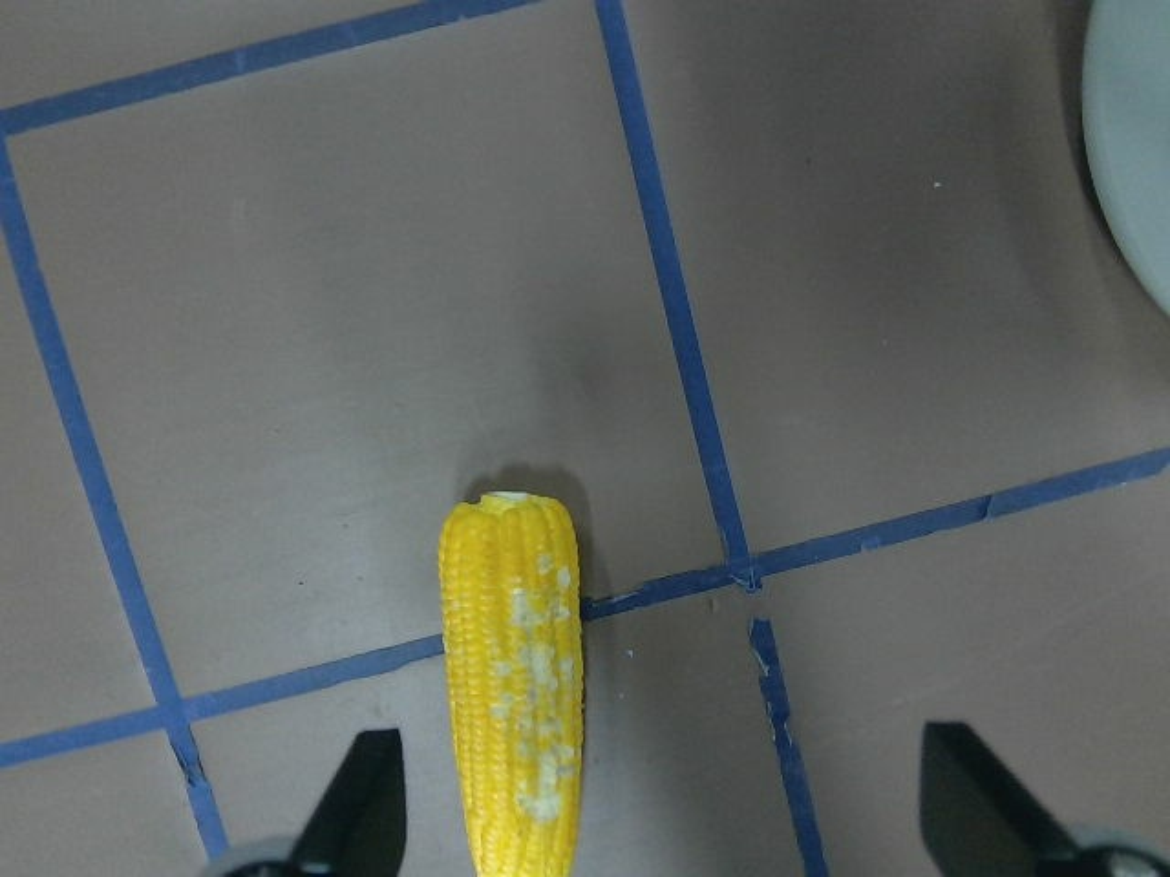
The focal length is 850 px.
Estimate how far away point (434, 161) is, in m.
0.333
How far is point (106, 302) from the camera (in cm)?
33.8
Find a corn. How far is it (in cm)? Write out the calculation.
Location: (509, 576)
Edge pixels: (448, 688), (581, 682)
Apparent span = √((581 − 448)² + (688 − 682)²) = 133 px
Physical span ≈ 5.2 cm
Distance = focal length × physical span / apparent span = 850 × 5.2 / 133 = 33.2 cm
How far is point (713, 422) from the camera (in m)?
0.353
